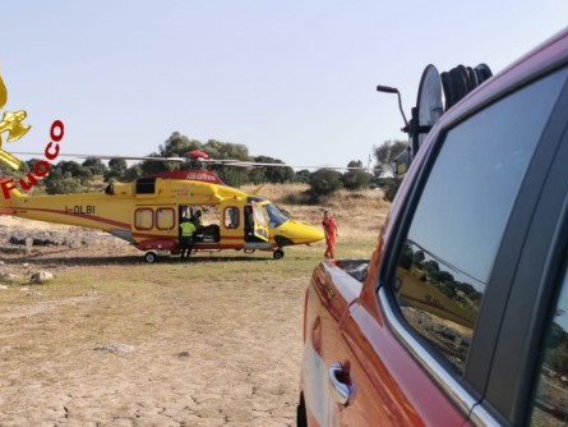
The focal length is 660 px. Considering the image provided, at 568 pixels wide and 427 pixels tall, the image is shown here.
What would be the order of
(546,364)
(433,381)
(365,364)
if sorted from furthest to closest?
1. (365,364)
2. (433,381)
3. (546,364)

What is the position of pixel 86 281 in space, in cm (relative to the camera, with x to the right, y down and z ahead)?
(-445, 154, 1494)

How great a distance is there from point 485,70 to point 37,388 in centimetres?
509

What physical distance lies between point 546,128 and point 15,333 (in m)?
9.01

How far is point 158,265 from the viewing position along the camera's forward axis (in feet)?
63.0

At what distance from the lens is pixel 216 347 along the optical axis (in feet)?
26.2

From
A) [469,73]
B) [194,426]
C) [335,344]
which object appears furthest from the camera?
[194,426]

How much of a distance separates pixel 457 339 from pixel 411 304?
444mm

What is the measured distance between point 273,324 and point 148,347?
205cm

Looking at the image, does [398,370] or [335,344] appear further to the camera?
[335,344]

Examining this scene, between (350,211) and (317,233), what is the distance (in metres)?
23.1

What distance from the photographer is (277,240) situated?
2011cm

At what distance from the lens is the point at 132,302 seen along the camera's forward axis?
1194 centimetres

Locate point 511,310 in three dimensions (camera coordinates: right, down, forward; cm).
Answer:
(37, 16, 109)

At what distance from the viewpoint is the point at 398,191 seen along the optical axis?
2284 mm

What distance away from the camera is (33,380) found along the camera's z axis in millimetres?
6533

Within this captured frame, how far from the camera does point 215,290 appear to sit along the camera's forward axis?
43.9 feet

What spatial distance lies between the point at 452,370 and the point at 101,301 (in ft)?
37.5

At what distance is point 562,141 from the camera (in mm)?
1089

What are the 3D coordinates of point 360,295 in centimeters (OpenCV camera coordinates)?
(26, 28, 227)

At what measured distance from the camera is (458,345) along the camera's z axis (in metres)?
1.34

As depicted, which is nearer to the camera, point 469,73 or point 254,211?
point 469,73

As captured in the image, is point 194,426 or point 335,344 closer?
point 335,344
